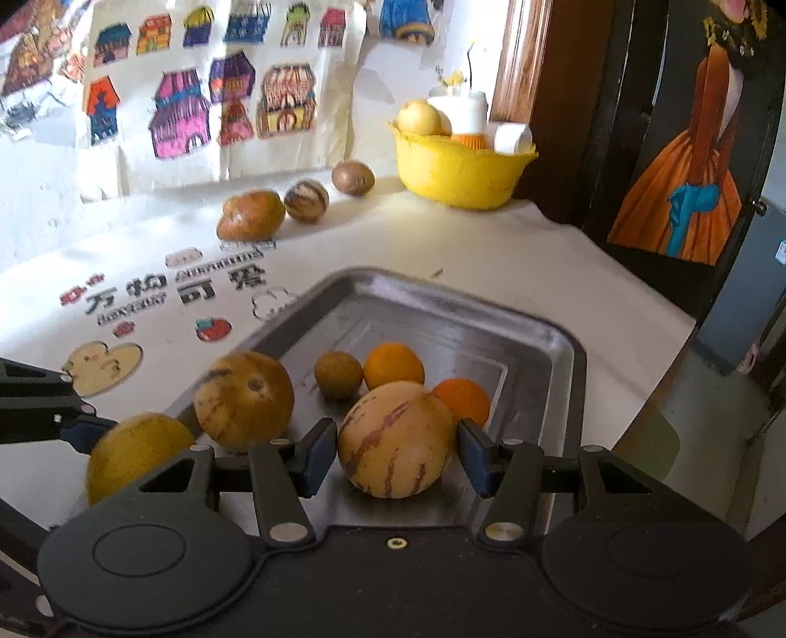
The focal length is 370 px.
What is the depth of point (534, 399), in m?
0.218
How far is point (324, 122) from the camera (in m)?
0.437
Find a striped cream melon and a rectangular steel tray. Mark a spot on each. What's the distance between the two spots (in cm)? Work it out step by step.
Striped cream melon: pixel (396, 439), depth: about 13.8 cm
Rectangular steel tray: pixel (565, 354), depth: about 24.0 cm
Gap in the image plane: about 12.3 cm
Depth gap = 24.0 - 13.8 = 10.2 cm
Distance = sqrt(gap in the image plane^2 + depth gap^2) = sqrt(12.3^2 + 10.2^2) = 16.0 cm
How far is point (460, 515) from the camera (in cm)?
15.7
